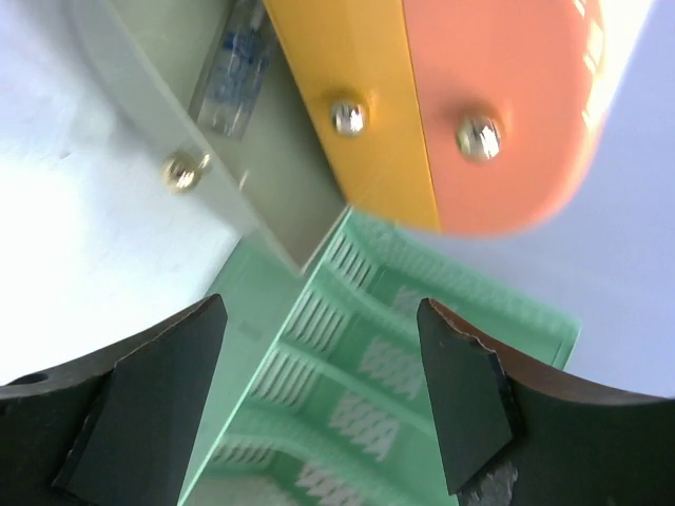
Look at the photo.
- Say how far the tool tip is from the drawer at [345, 46]. (in millimeters) Digits only.
= 139
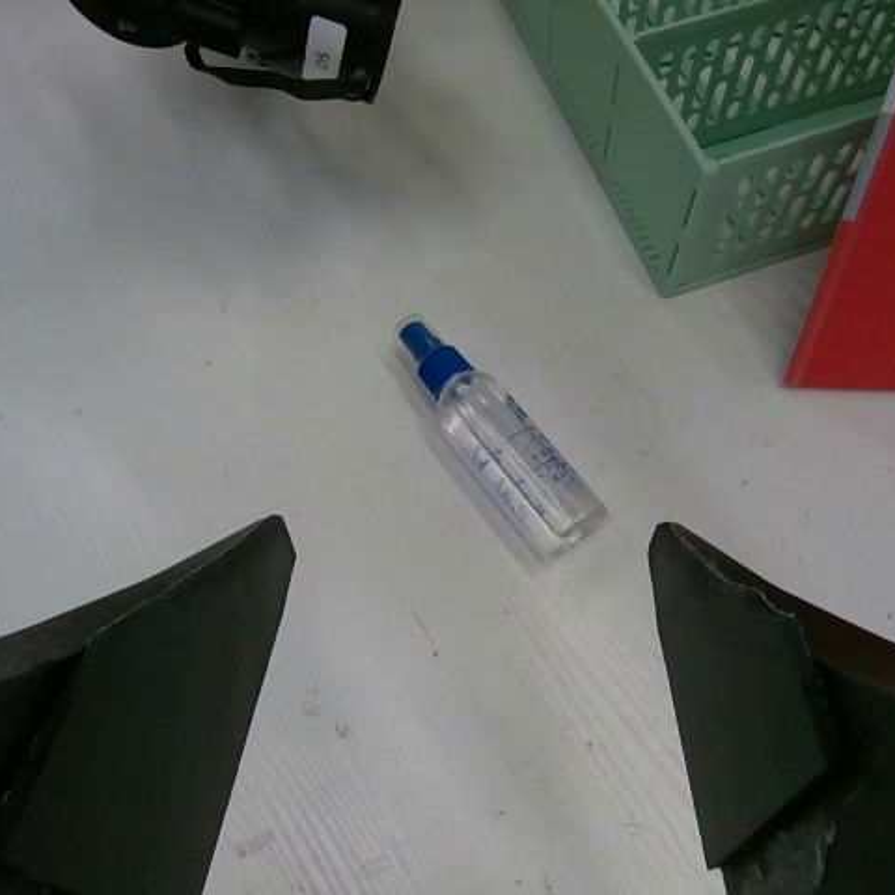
- Say how far the tool tip is from the small spray bottle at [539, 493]. (in millimeters) Digits only.
= 171
